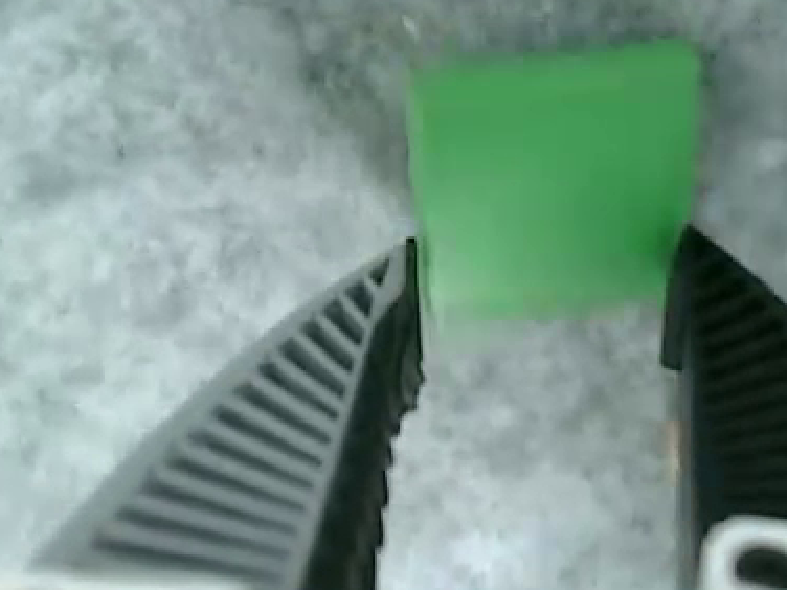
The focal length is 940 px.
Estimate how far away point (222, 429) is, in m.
0.09
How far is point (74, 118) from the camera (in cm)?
12.6
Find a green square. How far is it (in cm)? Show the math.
Location: (553, 162)
Opposite edges: (415, 199), (696, 166)
Size in pixels = sqrt((696 - 415)^2 + (199 - 166)^2) = 283 px
Actual size: about 3.5 cm
Depth = focal length * actual size / size in pixels = 940 * 3.5 / 283 = 11.6 cm
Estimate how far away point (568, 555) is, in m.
0.16
